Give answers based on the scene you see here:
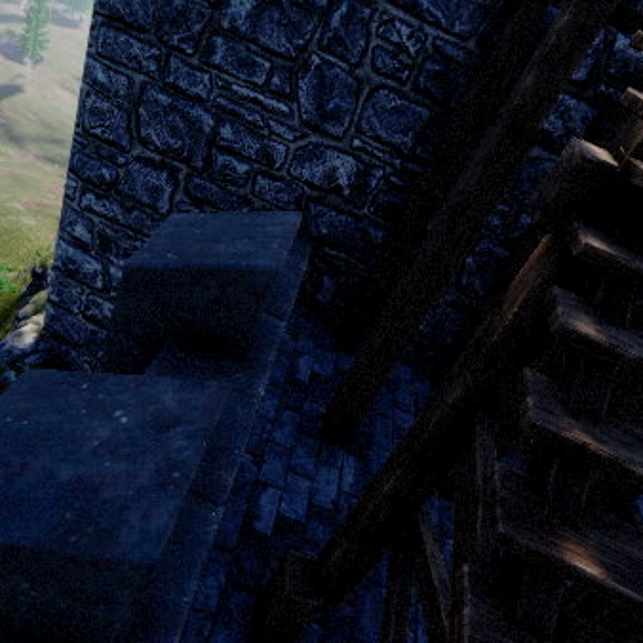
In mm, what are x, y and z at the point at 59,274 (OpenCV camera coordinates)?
(-4267, -759, 9520)

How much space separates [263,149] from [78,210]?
301 centimetres

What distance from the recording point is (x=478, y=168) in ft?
17.3

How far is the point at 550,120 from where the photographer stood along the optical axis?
748 centimetres

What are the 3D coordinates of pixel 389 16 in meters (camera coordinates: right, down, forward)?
(0.65, -3.25, 7.30)

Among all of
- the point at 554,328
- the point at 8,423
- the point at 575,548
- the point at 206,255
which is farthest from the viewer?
the point at 206,255

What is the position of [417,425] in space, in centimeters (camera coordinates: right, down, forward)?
(53, 61, 357)

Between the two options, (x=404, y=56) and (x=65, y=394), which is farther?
(x=404, y=56)

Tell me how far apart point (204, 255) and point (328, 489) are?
2.64 m

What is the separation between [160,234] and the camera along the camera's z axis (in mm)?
5615

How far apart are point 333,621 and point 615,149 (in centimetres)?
385

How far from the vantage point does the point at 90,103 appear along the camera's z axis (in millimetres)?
8259

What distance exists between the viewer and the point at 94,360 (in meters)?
10.1

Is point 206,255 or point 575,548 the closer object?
point 575,548

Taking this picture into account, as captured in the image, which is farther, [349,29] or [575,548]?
[349,29]

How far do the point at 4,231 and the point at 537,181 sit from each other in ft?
74.3

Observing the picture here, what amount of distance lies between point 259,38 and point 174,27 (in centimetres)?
108

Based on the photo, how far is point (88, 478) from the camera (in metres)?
2.67

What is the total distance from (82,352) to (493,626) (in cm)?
955

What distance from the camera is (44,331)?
1015cm

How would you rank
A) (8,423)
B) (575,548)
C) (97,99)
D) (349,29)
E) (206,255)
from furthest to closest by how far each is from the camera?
1. (97,99)
2. (349,29)
3. (206,255)
4. (8,423)
5. (575,548)

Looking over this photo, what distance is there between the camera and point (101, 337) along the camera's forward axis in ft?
32.3

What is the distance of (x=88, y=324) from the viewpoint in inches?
385
